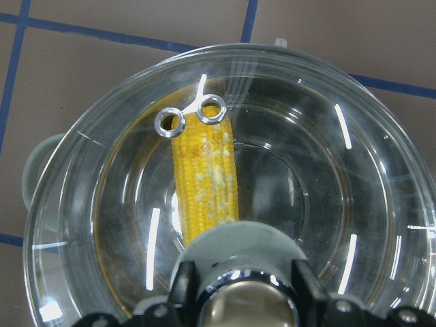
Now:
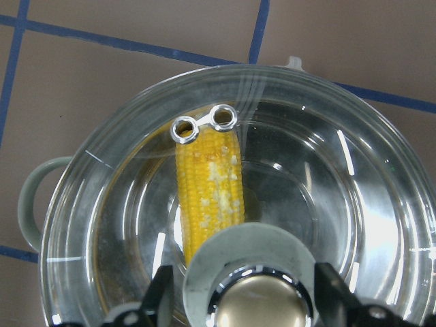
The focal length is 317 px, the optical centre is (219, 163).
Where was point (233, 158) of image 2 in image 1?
[225, 134]
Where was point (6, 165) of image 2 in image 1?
[8, 156]
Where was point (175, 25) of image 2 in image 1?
[169, 19]
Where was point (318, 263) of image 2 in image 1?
on the gripper
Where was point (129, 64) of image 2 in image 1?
[126, 56]
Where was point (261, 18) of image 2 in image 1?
[250, 11]
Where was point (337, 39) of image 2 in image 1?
[323, 28]
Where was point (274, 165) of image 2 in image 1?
[266, 146]
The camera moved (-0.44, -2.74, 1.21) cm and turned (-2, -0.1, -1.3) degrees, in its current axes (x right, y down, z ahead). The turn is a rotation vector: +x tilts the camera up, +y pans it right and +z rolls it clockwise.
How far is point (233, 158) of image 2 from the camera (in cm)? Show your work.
In image 1: (225, 134)
Lens distortion: small
With the camera's turn undone = (225, 134) rotated by (2, 0.1, 1.3) degrees = (226, 123)
Disparity in y = 123 - 158 = -35 px
Pixels from centre = 123 - 163 = -40 px
Depth = (focal length · move down - pixels from centre · move ahead) / disparity = (317 · (-2.74) - (-40) · 1.21) / (-35) = (-868.58 - (-48.4)) / (-35) = -820.18 / (-35) = 23.4 cm
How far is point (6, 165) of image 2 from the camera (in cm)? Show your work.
In image 1: (8, 156)
Lens distortion: small
With the camera's turn undone = (8, 156) rotated by (2, 0.1, 1.3) degrees = (9, 140)
Disparity in y = 140 - 165 = -25 px
Pixels from centre = 140 - 163 = -23 px
Depth = (focal length · move down - pixels from centre · move ahead) / disparity = (317 · (-2.74) - (-23) · 1.21) / (-25) = (-868.58 - (-27.83)) / (-25) = -840.75 / (-25) = 33.6 cm
